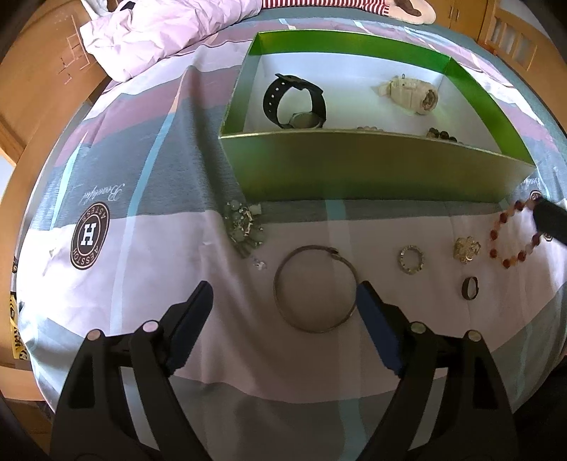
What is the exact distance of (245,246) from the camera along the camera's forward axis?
0.156 meters

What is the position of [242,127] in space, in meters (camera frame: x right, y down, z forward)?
(-0.030, -0.073, 0.148)

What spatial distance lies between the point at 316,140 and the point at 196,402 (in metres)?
0.188

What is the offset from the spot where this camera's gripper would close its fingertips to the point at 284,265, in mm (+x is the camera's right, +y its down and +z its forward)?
(1, -8, 19)

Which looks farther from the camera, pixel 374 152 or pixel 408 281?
pixel 408 281

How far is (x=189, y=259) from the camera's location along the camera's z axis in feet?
0.508

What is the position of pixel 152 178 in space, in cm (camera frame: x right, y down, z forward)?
(-13.5, -4.9, 19.2)

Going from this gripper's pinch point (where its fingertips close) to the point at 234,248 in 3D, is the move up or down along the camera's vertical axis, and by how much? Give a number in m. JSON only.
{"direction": "up", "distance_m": 0.019}

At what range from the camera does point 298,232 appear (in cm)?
15.8

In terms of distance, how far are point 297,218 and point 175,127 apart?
0.193 metres

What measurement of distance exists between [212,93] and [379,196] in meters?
0.246

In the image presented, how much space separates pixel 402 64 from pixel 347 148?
0.234 metres

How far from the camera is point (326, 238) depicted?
6.10 inches

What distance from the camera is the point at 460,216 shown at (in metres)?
0.151

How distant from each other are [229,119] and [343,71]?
210 millimetres

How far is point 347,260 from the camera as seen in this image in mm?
147

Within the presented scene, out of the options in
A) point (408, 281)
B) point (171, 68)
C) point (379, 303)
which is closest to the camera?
point (379, 303)

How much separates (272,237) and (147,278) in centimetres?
11.0

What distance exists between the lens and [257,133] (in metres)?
0.105

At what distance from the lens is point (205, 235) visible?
161 millimetres

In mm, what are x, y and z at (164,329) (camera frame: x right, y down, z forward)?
(-46, 40, 69)

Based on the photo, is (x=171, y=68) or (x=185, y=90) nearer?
(x=185, y=90)

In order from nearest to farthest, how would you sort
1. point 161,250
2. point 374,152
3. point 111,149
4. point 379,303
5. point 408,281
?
1. point 379,303
2. point 374,152
3. point 408,281
4. point 161,250
5. point 111,149

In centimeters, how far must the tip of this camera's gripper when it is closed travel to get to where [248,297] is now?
2.8

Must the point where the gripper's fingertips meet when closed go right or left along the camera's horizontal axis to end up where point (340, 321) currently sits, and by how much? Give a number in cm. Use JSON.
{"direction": "right", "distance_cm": 3.8}

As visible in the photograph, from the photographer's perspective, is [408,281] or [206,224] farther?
[206,224]

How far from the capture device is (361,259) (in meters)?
0.147
